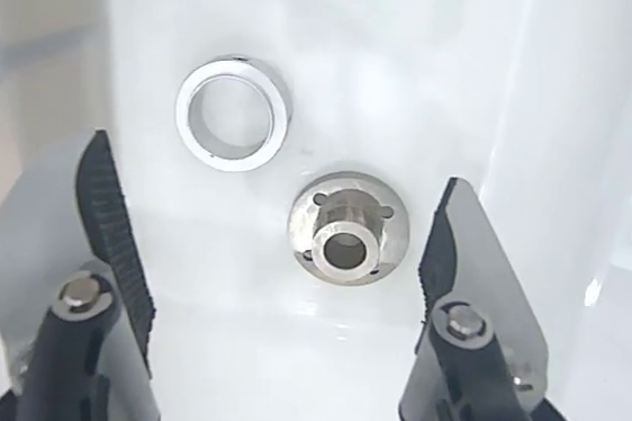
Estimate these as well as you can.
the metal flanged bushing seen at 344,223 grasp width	5 cm
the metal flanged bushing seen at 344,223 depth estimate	22 cm
